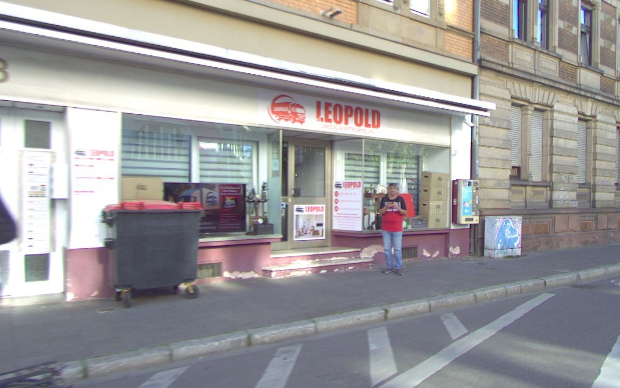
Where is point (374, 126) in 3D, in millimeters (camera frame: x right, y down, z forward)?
(1334, -1330, 9574)

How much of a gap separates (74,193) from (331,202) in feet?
16.6

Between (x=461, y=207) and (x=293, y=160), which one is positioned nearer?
(x=293, y=160)

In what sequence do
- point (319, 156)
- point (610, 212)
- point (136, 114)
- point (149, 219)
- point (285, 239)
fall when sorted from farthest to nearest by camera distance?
1. point (610, 212)
2. point (319, 156)
3. point (285, 239)
4. point (136, 114)
5. point (149, 219)

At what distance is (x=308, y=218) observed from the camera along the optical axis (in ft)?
31.9

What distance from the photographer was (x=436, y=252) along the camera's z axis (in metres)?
10.8

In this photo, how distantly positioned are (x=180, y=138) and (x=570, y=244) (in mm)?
11545

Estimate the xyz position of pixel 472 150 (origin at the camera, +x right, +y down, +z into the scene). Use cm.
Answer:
(400, -104, 1129)

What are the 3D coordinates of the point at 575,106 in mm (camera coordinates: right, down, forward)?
(8229, -2628, 14064)

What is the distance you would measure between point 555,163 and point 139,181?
41.1ft

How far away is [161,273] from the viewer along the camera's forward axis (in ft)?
21.1

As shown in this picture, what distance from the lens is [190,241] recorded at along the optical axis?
21.9 ft

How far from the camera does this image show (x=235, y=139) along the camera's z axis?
887cm

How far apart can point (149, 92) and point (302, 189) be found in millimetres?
4712

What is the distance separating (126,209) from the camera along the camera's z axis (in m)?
6.19

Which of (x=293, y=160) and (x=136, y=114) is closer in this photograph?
(x=136, y=114)

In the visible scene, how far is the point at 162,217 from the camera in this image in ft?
21.0

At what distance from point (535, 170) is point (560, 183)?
90 centimetres

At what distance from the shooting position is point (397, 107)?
9896 mm

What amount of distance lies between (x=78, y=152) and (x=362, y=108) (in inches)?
203

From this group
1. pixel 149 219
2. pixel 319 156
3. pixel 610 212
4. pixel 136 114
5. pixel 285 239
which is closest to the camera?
pixel 149 219

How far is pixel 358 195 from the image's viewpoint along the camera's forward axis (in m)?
9.55
